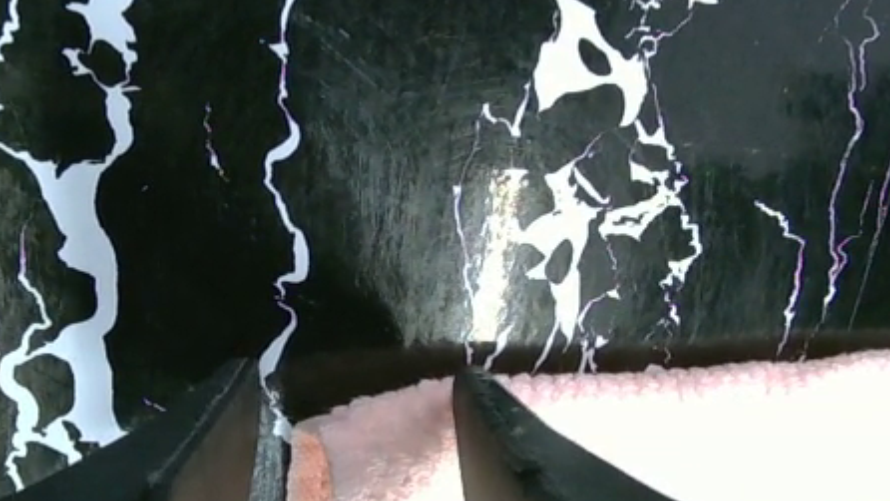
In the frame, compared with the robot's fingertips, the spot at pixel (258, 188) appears higher.
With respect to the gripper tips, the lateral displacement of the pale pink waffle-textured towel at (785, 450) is 4 inches right.
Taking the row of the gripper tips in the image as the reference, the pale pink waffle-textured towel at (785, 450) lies below it.
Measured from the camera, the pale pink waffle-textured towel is 8 inches away.
